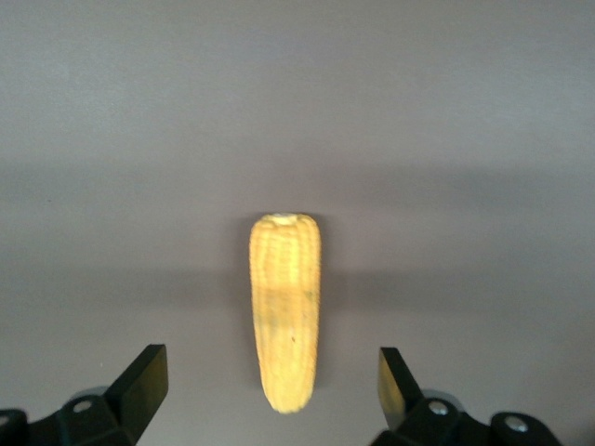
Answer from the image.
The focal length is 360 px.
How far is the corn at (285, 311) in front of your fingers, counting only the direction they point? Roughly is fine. About 8 centimeters.
